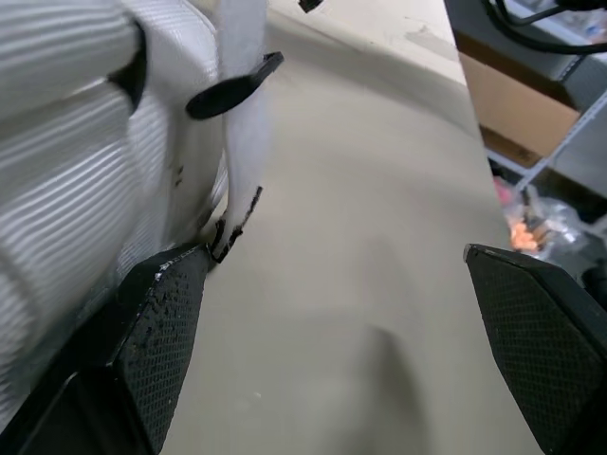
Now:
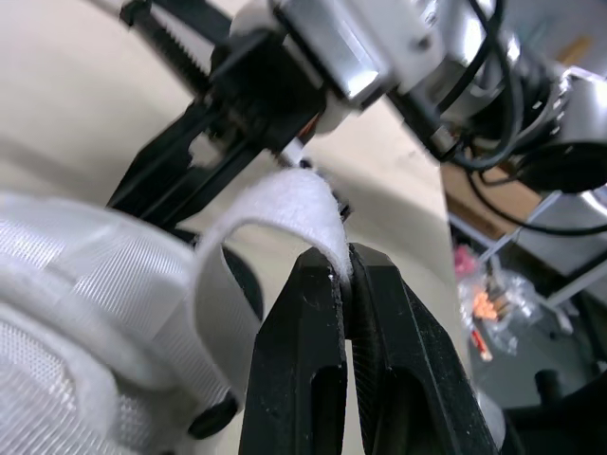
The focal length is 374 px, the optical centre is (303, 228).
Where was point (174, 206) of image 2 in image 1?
out of view
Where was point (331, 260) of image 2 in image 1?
moved
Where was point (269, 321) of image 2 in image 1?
on the gripper
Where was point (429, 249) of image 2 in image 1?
[446, 106]
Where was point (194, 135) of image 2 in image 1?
out of view
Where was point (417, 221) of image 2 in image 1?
[431, 83]
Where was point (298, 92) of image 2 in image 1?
out of view
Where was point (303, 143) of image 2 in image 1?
out of view
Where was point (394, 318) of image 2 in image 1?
on the gripper
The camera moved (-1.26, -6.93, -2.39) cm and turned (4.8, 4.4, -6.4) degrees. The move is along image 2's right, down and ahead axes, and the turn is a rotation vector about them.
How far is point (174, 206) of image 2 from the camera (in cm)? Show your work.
Same point in image 1: out of view, so can't triangulate
Depth by eye ≈ 13.3 cm
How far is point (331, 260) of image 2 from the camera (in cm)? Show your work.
Same point in image 1: it moved, so can't triangulate
Depth by eye ≈ 7.7 cm
